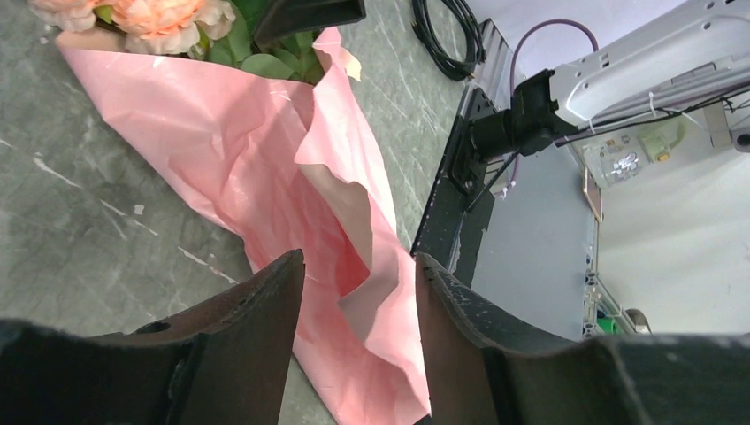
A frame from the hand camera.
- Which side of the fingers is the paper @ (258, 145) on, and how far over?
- 8.7 centimeters left
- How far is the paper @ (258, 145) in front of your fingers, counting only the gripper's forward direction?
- Approximately 15.2 centimeters
